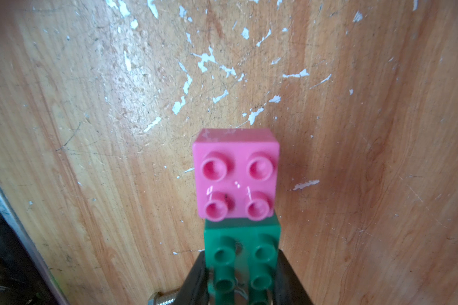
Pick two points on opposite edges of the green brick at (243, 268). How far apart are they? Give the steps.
Real size ≈ 2.9 cm
Edges: (210, 271), (275, 266)
Size in pixels = √((275 − 210)² + (271 − 266)²) = 65 px
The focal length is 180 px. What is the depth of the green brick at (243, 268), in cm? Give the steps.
Depth = focal length × real size / size in pixels = 180 × 2.9 / 65 = 8.0 cm
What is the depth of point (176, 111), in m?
0.153
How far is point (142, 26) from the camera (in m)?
0.129
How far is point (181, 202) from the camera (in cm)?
18.9
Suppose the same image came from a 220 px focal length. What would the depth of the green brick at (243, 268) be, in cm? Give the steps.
Depth = focal length × real size / size in pixels = 220 × 2.9 / 65 = 9.8 cm
